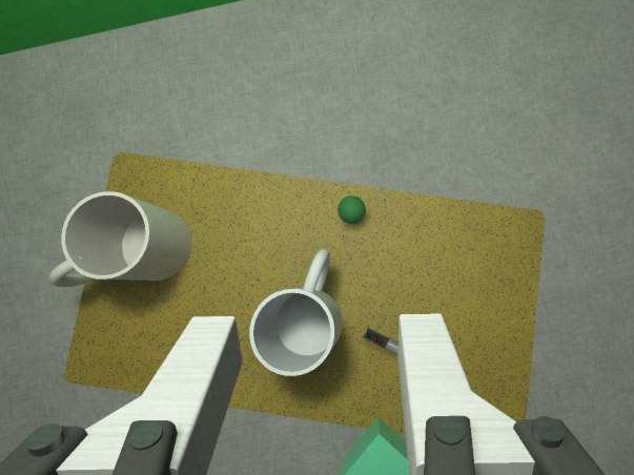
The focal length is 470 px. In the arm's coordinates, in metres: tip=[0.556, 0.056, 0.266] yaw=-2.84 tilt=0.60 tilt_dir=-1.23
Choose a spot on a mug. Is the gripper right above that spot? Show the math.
Mug: at (298, 324)
Going straight down, the gripper lands at: (361, 298)
Offset right in the picture ≈ -0.061 m
Offset up in the picture ≈ -0.023 m
Picture right, in the arm's axes = (cos(yaw), sin(yaw)) = (cos(-2.84), sin(-2.84)) = (-0.955, -0.297)
Picture up, in the arm's axes = (-sin(yaw), cos(yaw)) = (0.297, -0.955)
Move = offset right · picture right + offset up · picture up = -0.061 · (-0.955, -0.297) + (-0.023) · (0.297, -0.955) = (0.051, 0.040) m
New position = tip + move = (0.556, 0.056) + (0.051, 0.040) = (0.607, 0.096) m
Distance to move = √(0.051² + 0.040²) = 0.065 m
Lined up (within 0.02 m)? 0.065 ≥ 0.02, so no
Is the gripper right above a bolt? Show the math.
Bolt: at (382, 341)
Going straight down, the gripper lands at: (361, 298)
Offset right in the picture ≈ 0.018 m
Offset up in the picture ≈ -0.038 m
Picture right, in the arm's axes = (cos(yaw), sin(yaw)) = (cos(-2.84), sin(-2.84)) = (-0.955, -0.297)
Picture up, in the arm's axes = (-sin(yaw), cos(yaw)) = (0.297, -0.955)
Move = offset right · picture right + offset up · picture up = 0.018 · (-0.955, -0.297) + (-0.038) · (0.297, -0.955) = (-0.028, 0.031) m
New position = tip + move = (0.556, 0.056) + (-0.028, 0.031) = (0.528, 0.087) m
Distance to move = √((-0.028)² + 0.031²) = 0.042 m
Lined up (within 0.02 m)? 0.042 ≥ 0.02, so no
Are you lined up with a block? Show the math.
Block: at (377, 468)
Going straight down, the gripper lands at: (361, 298)
Offset right in the picture ≈ 0.014 m
Offset up in the picture ≈ -0.134 m
Picture right, in the arm's axes = (cos(yaw), sin(yaw)) = (cos(-2.84), sin(-2.84)) = (-0.955, -0.297)
Picture up, in the arm's axes = (-sin(yaw), cos(yaw)) = (0.297, -0.955)
Move = offset right · picture right + offset up · picture up = 0.014 · (-0.955, -0.297) + (-0.134) · (0.297, -0.955) = (-0.053, 0.124) m
New position = tip + move = (0.556, 0.056) + (-0.053, 0.124) = (0.503, 0.180) m
Distance to move = √((-0.053)² + 0.124²) = 0.135 m
Lined up (within 0.02 m)? 0.135 ≥ 0.02, so no
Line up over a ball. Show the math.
Ball: at (351, 209)
Going straight down, the gripper lands at: (361, 298)
Offset right in the picture ≈ -0.009 m
Offset up in the picture ≈ 0.082 m
Picture right, in the arm's axes = (cos(yaw), sin(yaw)) = (cos(-2.84), sin(-2.84)) = (-0.955, -0.297)
Picture up, in the arm's axes = (-sin(yaw), cos(yaw)) = (0.297, -0.955)
Move = offset right · picture right + offset up · picture up = -0.009 · (-0.955, -0.297) + 0.082 · (0.297, -0.955) = (0.033, -0.076) m
New position = tip + move = (0.556, 0.056) + (0.033, -0.076) = (0.589, -0.020) m
Distance to move = √(0.033² + (-0.076)²) = 0.083 m
Lined up already (within 0.02 m)? 0.083 ≥ 0.02, so no
